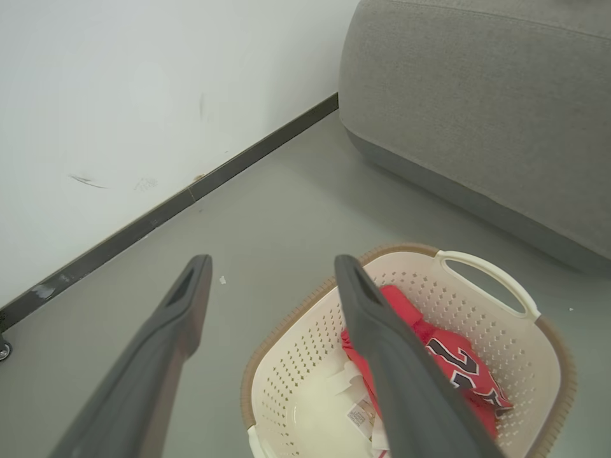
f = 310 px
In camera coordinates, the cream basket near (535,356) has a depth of 32 cm.
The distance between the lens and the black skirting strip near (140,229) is 63 cm.
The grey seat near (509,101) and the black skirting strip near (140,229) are 67 cm apart.
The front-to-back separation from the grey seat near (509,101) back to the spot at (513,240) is 18 cm.
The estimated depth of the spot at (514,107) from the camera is 37 cm.
